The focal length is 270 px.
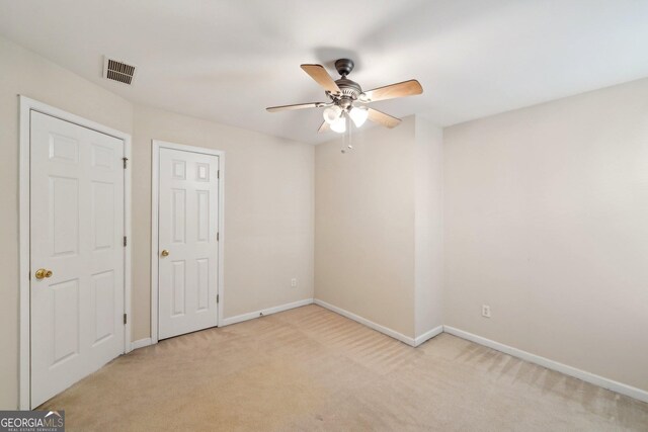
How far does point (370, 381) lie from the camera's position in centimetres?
228

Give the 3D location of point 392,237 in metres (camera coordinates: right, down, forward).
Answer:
(0.81, 0.25, 3.20)

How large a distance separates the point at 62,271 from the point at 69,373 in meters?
0.82

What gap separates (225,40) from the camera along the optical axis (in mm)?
1724

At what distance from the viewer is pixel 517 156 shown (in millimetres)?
2701

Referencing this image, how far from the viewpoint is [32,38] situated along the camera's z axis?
1.74 meters

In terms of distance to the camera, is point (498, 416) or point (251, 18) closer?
point (251, 18)

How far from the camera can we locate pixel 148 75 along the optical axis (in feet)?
7.14

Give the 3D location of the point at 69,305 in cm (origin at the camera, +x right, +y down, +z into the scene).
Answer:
(-204, 72, 217)

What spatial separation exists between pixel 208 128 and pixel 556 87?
3.47 meters

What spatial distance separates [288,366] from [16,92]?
288 centimetres

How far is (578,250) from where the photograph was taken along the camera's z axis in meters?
2.38

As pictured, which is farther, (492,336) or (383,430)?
(492,336)

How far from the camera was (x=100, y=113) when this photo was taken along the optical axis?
7.86 feet

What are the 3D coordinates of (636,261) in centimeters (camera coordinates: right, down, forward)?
(245, 36, 212)

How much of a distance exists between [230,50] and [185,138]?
1588 millimetres

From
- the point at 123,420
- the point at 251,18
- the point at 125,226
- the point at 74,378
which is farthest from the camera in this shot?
the point at 125,226

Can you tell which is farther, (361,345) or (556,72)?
(361,345)

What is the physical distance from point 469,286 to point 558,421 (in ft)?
4.44

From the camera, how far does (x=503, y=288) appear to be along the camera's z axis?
2.81 meters

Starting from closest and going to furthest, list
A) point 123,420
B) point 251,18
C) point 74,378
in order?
1. point 251,18
2. point 123,420
3. point 74,378

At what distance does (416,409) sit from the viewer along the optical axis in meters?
1.97

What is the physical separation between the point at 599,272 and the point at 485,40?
213cm
